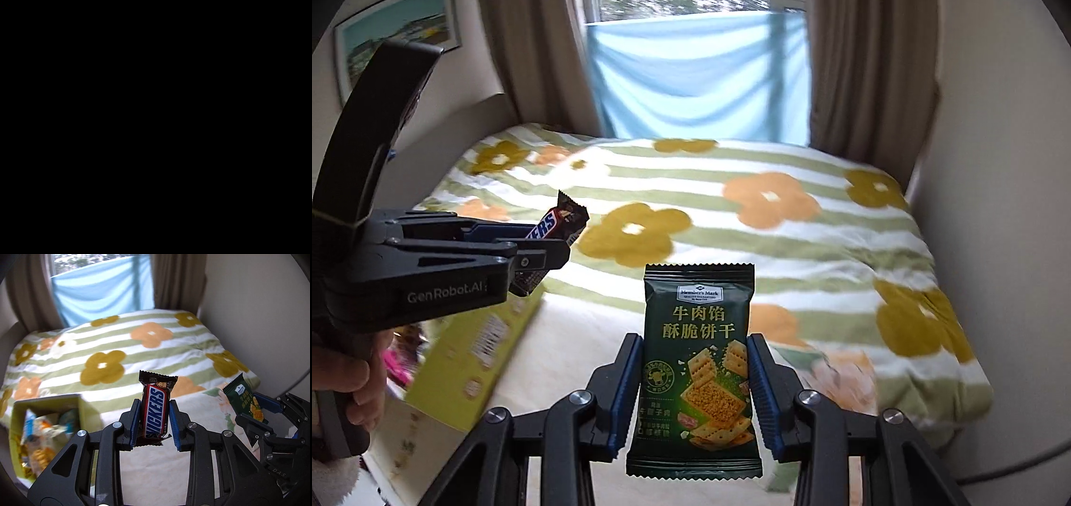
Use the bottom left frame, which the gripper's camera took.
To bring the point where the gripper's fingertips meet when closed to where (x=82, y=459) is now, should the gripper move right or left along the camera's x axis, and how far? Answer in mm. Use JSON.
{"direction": "left", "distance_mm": 41}

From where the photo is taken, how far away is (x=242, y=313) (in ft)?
2.027

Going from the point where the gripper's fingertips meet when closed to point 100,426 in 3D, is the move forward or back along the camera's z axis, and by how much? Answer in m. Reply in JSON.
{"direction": "forward", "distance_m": 0.134}

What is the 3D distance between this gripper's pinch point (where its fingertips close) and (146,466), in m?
0.215

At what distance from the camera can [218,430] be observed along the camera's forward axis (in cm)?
27.5

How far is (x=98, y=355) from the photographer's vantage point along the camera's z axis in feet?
2.266

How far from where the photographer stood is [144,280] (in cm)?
98.5

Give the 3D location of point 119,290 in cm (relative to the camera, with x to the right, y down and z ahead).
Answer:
(-37.6, -87.2, 101.2)

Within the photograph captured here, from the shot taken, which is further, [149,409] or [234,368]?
[234,368]

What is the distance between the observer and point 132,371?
632mm

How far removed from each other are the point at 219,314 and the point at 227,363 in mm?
579

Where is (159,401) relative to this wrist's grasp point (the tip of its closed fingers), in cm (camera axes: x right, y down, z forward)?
(0.4, -0.7, -1.8)

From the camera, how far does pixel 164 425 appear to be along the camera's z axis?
0.106m

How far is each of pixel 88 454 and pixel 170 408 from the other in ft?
0.261

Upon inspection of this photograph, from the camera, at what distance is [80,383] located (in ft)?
1.823

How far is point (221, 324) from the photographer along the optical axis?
88.4 cm

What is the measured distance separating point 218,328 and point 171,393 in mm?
847

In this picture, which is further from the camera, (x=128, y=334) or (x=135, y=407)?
(x=128, y=334)

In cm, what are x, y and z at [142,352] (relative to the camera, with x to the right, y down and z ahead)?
(-7.5, -12.4, 71.6)

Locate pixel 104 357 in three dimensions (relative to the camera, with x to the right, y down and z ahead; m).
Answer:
(-0.307, -0.092, 0.678)

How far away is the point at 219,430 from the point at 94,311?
1474 mm

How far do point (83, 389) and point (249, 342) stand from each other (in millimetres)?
1092

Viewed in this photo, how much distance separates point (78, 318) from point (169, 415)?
1.499m

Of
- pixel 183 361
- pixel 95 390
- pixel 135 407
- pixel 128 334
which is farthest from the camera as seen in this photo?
pixel 128 334

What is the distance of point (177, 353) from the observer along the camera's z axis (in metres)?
0.725

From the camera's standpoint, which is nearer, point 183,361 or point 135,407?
point 135,407

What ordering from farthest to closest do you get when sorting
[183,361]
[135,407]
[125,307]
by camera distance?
[125,307] > [183,361] > [135,407]
